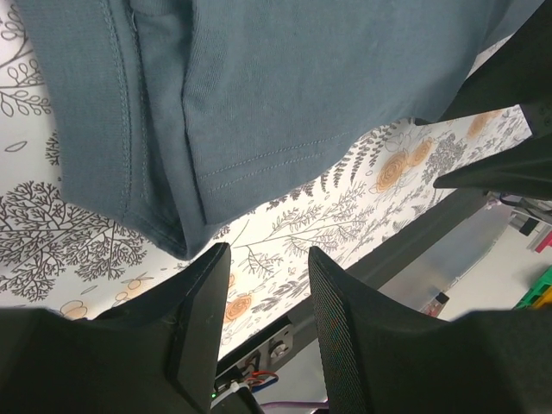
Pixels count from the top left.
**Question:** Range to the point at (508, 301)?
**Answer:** 2543 millimeters.

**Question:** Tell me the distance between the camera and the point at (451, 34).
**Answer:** 186 millimeters.

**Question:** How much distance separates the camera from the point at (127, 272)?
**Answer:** 173 millimeters.

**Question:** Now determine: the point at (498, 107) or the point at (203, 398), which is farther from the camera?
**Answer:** The point at (498, 107).

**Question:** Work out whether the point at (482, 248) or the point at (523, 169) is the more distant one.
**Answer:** The point at (482, 248).

